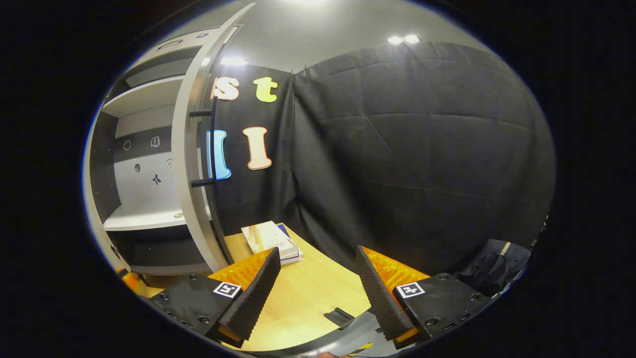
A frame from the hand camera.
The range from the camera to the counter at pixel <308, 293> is forty-five centimetres.
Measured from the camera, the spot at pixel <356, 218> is eighty-seven centimetres away.
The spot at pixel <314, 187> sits one hundred centimetres from the camera.
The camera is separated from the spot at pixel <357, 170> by seventy-seven centimetres.
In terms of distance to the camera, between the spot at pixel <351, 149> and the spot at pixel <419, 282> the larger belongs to the spot at pixel <351, 149>.
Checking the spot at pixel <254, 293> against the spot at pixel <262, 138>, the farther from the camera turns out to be the spot at pixel <262, 138>.
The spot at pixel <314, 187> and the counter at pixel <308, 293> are seventy centimetres apart.
